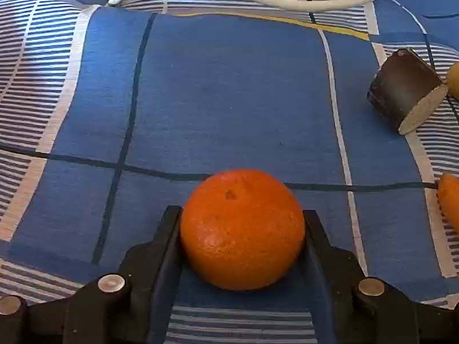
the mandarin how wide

3.7 centimetres

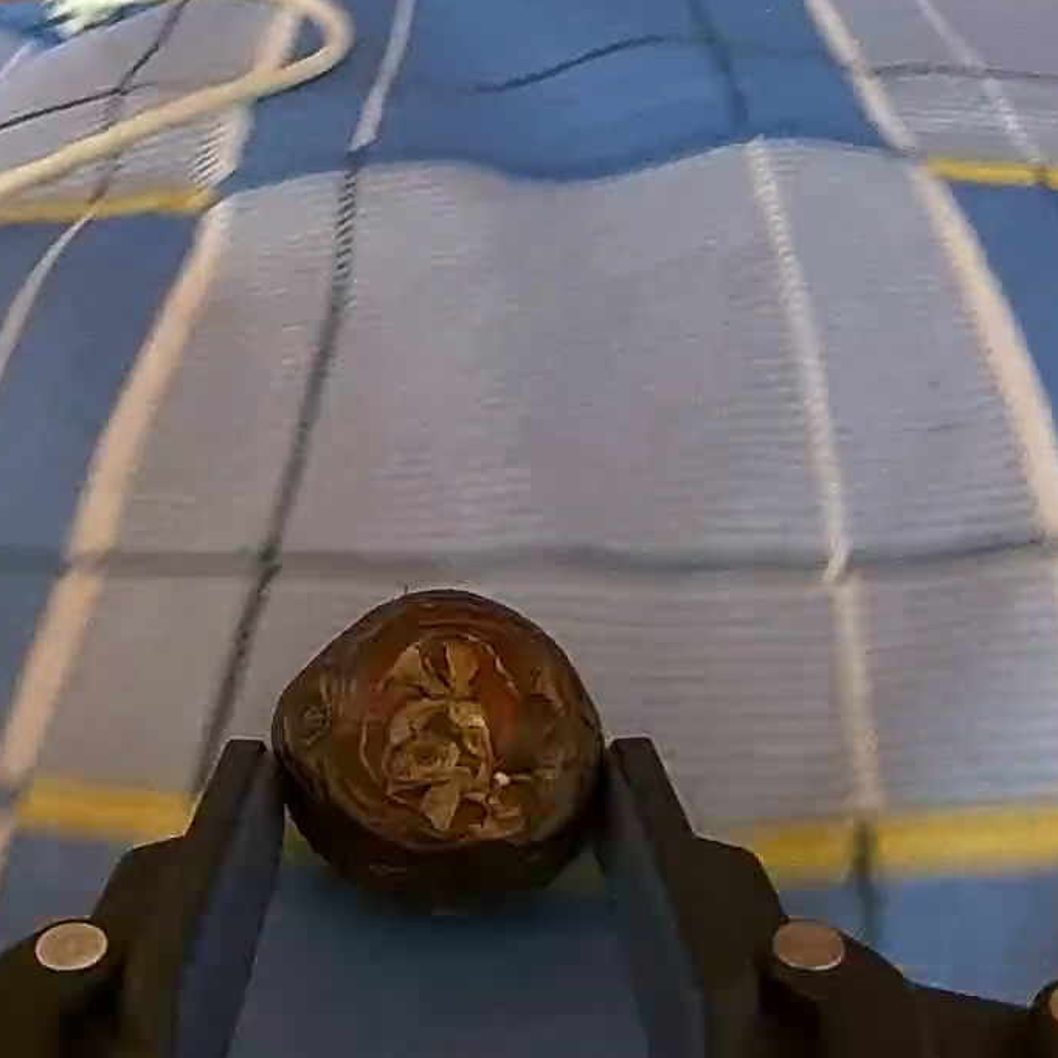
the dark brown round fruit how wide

3.8 centimetres

